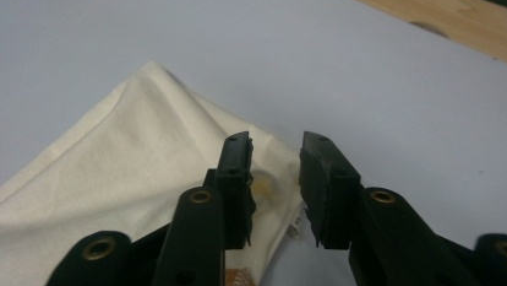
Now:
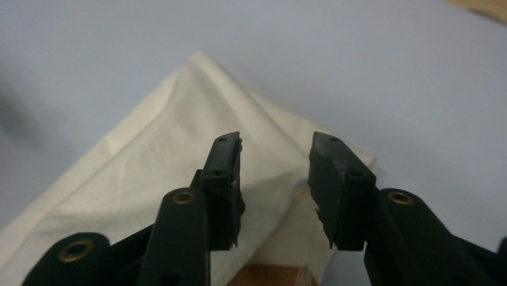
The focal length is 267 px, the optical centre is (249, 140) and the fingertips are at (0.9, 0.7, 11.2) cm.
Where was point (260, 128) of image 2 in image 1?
[204, 133]
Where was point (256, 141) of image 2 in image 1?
[200, 146]
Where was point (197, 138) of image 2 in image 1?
[139, 144]
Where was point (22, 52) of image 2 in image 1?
out of view
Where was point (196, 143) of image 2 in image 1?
[138, 149]
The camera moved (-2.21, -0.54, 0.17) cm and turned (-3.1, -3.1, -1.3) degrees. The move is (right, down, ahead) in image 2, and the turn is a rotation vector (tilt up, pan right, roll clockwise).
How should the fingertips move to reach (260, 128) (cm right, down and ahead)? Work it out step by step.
In image 1: (204, 133)
Lens distortion: small
With the camera's turn undone = (204, 133) rotated by (3.1, 3.1, 1.3) degrees = (219, 118)
Shift in x = 219 − 260 = -41 px
Pixels from centre = 219 − 249 = -30 px
Depth = (focal length × move right − pixels from centre × move ahead) / shift = (267 × (-2.21) − (-30) × 0.17) / (-41) = (-590.07 − (-5.1)) / (-41) = -584.97 / (-41) = 14.3 cm
Right of the camera = (x − centre x) × depth / focal length = (260 − 249) × 14.3 / 267 = 0.6 cm
Down from the camera = (y − centre y) × depth / focal length = (128 − 140) × 14.3 / 267 = -0.6 cm
From the fingertips = (right, down, depth) − fingertips = (0.6, -0.6, 14.3) − (0.9, 0.7, 11.2) = (-0.3, -1.3, 3.1) cm
Is that point where the fingertips would close? no
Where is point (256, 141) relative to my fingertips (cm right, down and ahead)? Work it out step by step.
In image 1: (200, 146)
Lens distortion: small
With the camera's turn undone = (200, 146) rotated by (3.1, 3.1, 1.3) degrees = (215, 131)
Shift in x = 215 − 256 = -41 px
Pixels from centre = 215 − 249 = -34 px
Depth = (focal length × move right − pixels from centre × move ahead) / shift = (267 × (-2.21) − (-34) × 0.17) / (-41) = (-590.07 − (-5.78)) / (-41) = -584.29 / (-41) = 14.3 cm
Right of the camera = (x − centre x) × depth / focal length = (256 − 249) × 14.3 / 267 = 0.4 cm
Down from the camera = (y − centre y) × depth / focal length = (141 − 140) × 14.3 / 267 = 0.1 cm
From the fingertips = (right, down, depth) − fingertips = (0.4, 0.1, 14.3) − (0.9, 0.7, 11.2) = (-0.5, -0.6, 3.1) cm
Is that point where the fingertips would close? no
